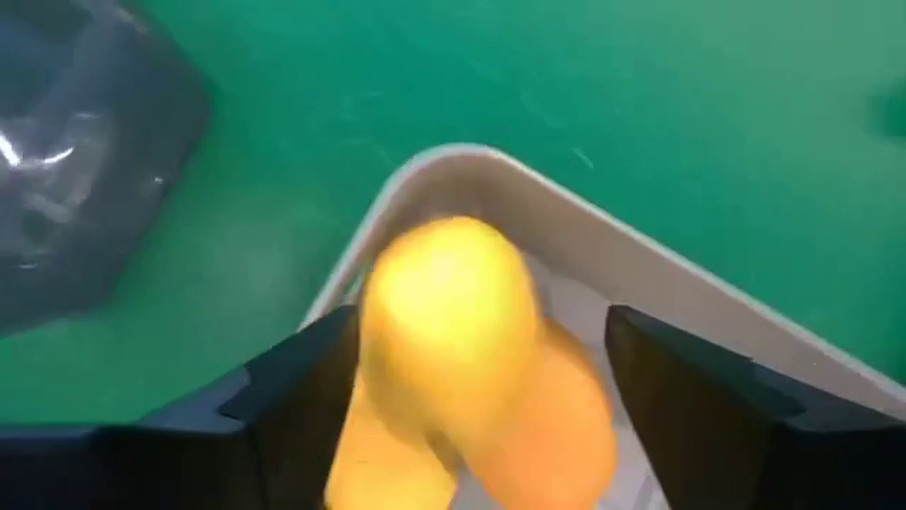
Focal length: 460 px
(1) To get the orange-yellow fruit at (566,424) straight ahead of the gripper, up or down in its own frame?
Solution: Down.
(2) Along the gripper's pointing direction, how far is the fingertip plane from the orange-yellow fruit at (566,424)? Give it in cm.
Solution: 3.5 centimeters.
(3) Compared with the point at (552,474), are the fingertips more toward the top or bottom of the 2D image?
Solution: Top.
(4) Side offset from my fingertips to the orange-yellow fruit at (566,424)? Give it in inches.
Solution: Right: 1.2 inches.
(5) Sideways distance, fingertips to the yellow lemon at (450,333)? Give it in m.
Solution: Left: 0.011 meters.
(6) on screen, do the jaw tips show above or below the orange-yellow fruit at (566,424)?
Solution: Above.
